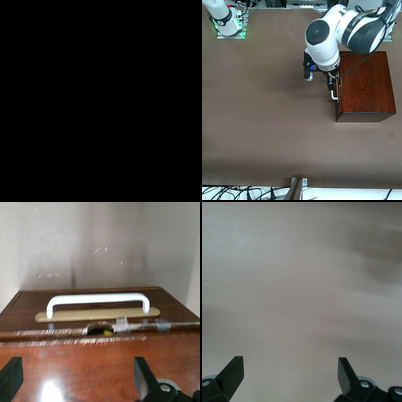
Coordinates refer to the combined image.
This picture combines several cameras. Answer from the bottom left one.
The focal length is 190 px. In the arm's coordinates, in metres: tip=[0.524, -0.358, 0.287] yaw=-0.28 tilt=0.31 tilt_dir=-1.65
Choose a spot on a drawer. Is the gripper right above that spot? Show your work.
Drawer: at (98, 320)
Where the gripper would land: (77, 299)
Gap right in the picture ≈ 0.031 m
Gap up in the picture ≈ -0.032 m
Picture right, in the arm's axes = (cos(yaw), sin(yaw)) = (cos(-0.28), sin(-0.28)) = (0.961, -0.276)
Picture up, in the arm's axes = (-sin(yaw), cos(yaw)) = (0.276, 0.961)
Move = gap right × picture right + gap up × picture up = 0.031 × (0.961, -0.276) + (-0.032) × (0.276, 0.961) = (0.021, -0.039) m
Goal = tip + move = (0.524, -0.358) + (0.021, -0.039) = (0.545, -0.397) m
Length of the move = √(0.021² + (-0.039)²) = 0.044 m
Lined up (within 0.02 m)? 0.044 ≥ 0.02, so no
